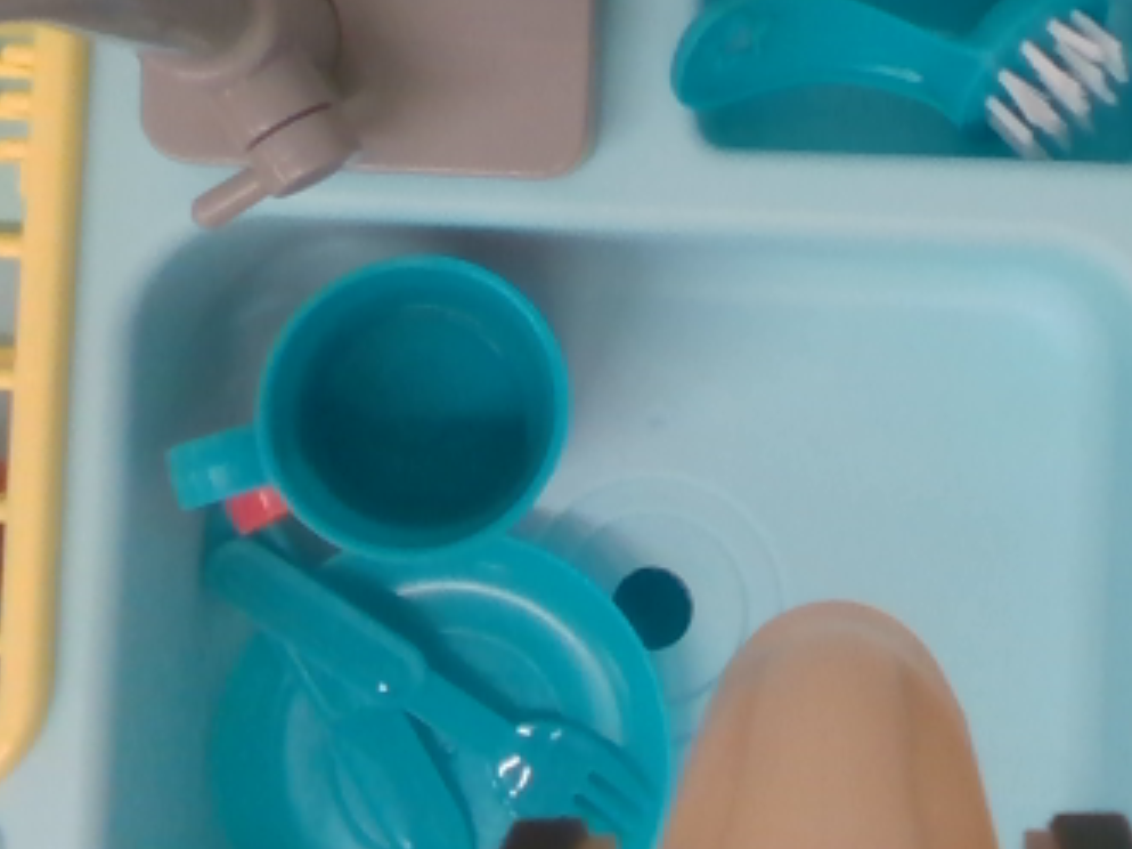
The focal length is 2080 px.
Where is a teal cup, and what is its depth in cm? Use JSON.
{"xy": [415, 405], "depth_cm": 44.2}
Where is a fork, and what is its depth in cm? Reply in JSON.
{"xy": [388, 659], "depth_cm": 44.8}
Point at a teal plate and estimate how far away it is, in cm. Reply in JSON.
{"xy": [302, 775], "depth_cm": 45.5}
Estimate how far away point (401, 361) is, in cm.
44.1
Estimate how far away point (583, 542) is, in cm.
46.6
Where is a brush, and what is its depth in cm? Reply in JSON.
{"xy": [901, 66], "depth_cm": 41.5}
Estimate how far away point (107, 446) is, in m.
0.406
